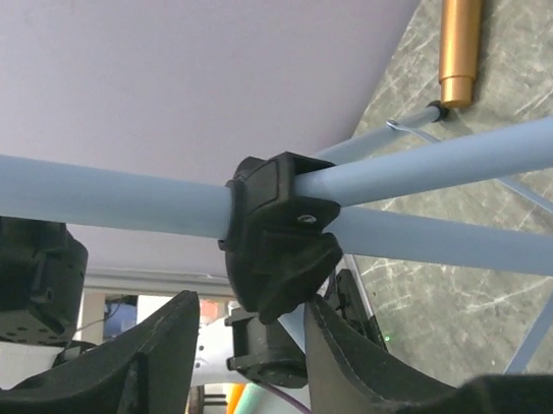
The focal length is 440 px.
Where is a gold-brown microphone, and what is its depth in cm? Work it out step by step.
Position in the image: (460, 68)
Opposite edges: (440, 52), (477, 55)
Apparent size = √((477 − 440)² + (55 − 52)²) = 37 px
True size ≈ 3.0 cm
Distance from the camera = focal length × true size ÷ apparent size = 440 × 3.0 ÷ 37 = 35.7 cm
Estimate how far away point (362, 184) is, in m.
0.13
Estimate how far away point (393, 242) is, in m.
0.16
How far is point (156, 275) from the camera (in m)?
0.81
